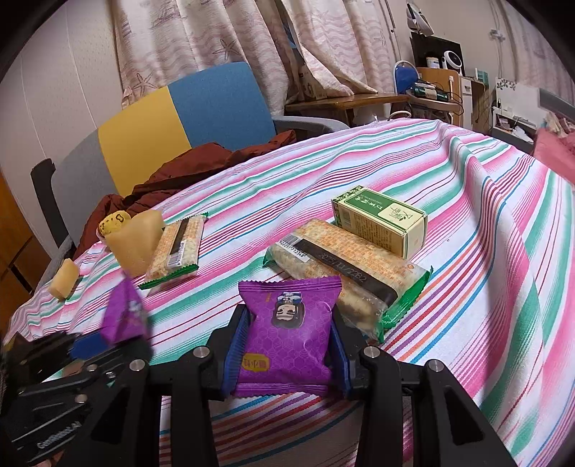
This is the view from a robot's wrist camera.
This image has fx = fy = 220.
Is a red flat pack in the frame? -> No
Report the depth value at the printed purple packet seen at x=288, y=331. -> 9.1 centimetres
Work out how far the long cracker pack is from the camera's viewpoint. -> 12.8 centimetres
